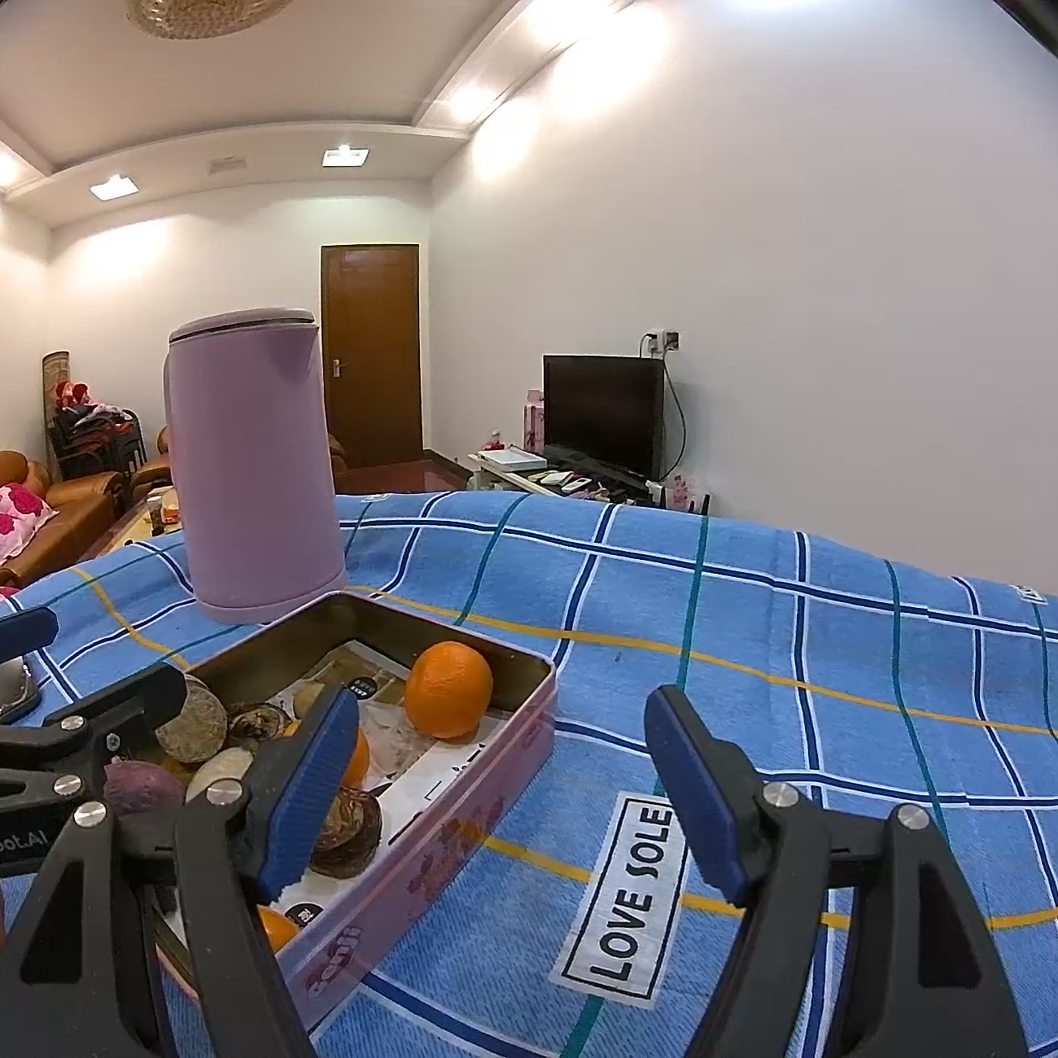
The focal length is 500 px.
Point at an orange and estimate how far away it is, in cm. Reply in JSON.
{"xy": [450, 684], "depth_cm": 22.1}
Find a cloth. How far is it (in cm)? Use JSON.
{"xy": [875, 684], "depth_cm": 24.7}
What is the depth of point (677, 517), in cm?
36.8
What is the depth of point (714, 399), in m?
1.526
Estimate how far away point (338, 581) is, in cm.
39.5
